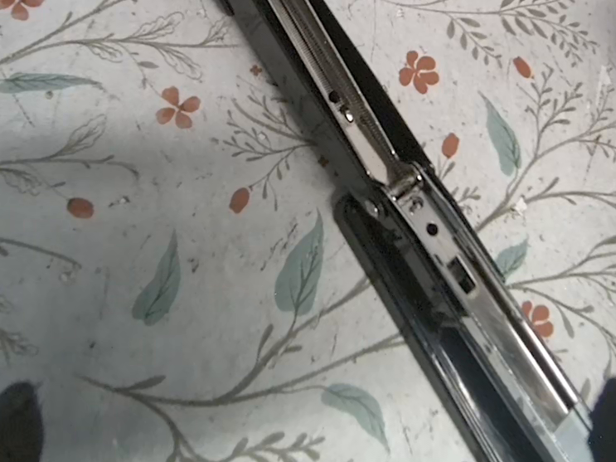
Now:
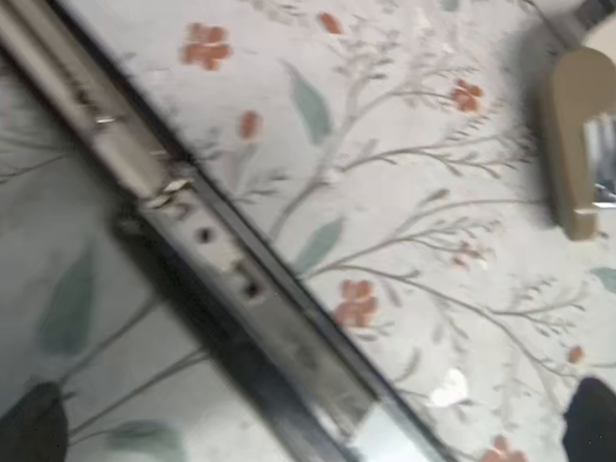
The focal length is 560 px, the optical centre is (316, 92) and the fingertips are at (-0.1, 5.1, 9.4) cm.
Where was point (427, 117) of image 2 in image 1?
[605, 166]
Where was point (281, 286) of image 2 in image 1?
[493, 287]
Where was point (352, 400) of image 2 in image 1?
[545, 407]
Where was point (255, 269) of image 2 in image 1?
[472, 267]
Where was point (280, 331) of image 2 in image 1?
[490, 327]
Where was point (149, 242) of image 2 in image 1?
[376, 228]
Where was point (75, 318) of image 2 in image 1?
[303, 284]
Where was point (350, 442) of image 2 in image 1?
[546, 444]
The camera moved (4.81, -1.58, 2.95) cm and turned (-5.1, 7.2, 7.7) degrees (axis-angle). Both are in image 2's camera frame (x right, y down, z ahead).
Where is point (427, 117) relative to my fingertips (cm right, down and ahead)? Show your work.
Match in image 1: (605, 166)
Lens distortion: small
Corrected for the turn = (605, 166) rotated by (5.1, -7.2, -7.7) degrees = (523, 81)
Parallax in x = 523 - 427 = 96 px
Pixels from centre = 523 - 316 = 207 px
Depth = (focal length * move right - pixels from centre * move ahead) / parallax = (560 * 4.81 - 207 * 2.95) / 96 = (2693.6 - 610.65) / 96 = 2082.95 / 96 = 21.7 cm
Right of the camera = (x - centre x) * depth / focal length = (427 - 316) * 21.7 / 560 = 4.3 cm
Down from the camera = (y - centre y) * depth / focal length = (117 - 92) * 21.7 / 560 = 1.0 cm
Offset = (right, down, depth) - fingertips = (4.3, 1.0, 21.7) - (-0.1, 5.1, 9.4) = (4.4, -4.1, 12.3) cm
Between the fingers? no
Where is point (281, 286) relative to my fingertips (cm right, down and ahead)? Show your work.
Match in image 1: (493, 287)
Lens distortion: small
Corrected for the turn = (493, 287) rotated by (5.1, -7.2, -7.7) degrees = (435, 208)
Parallax in x = 435 - 281 = 154 px
Pixels from centre = 435 - 316 = 119 px
Depth = (focal length * move right - pixels from centre * move ahead) / parallax = (560 * 4.81 - 119 * 2.95) / 154 = (2693.6 - 351.05) / 154 = 2342.55 / 154 = 15.2 cm
Right of the camera: about -0.9 cm
Down from the camera: about 4.9 cm
Offset = (right, down, depth) - fingertips = (-0.9, 4.9, 15.2) - (-0.1, 5.1, 9.4) = (-0.8, -0.2, 5.8) cm
Between the fingers? no
